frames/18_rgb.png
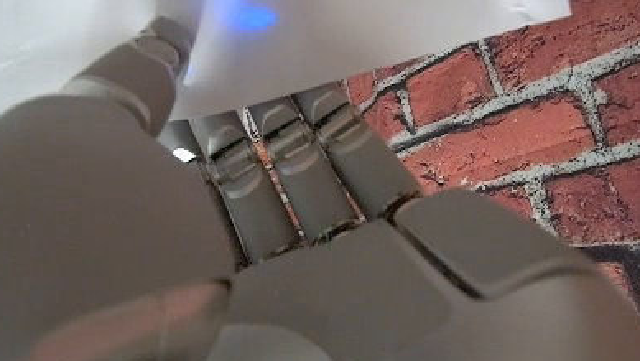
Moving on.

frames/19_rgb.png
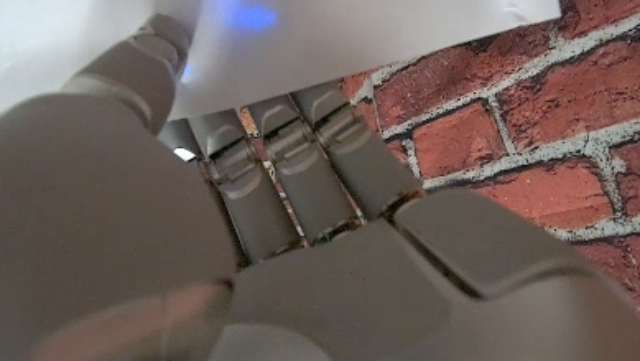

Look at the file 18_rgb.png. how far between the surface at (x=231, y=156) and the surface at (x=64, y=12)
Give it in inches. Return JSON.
{"value_in": 3.5}

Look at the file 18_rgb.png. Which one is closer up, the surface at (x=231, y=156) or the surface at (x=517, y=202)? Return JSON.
{"value": "surface at (x=231, y=156)"}

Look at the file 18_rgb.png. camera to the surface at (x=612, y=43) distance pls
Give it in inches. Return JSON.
{"value_in": 12.3}

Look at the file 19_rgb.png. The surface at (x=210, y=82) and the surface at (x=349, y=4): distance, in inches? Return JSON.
{"value_in": 2.4}

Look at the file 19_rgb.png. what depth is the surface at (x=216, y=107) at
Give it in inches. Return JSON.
{"value_in": 5.3}

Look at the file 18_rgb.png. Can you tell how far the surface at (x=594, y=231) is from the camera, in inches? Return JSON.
{"value_in": 13.3}

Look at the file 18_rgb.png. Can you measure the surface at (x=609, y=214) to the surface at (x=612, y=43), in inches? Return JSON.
{"value_in": 5.0}

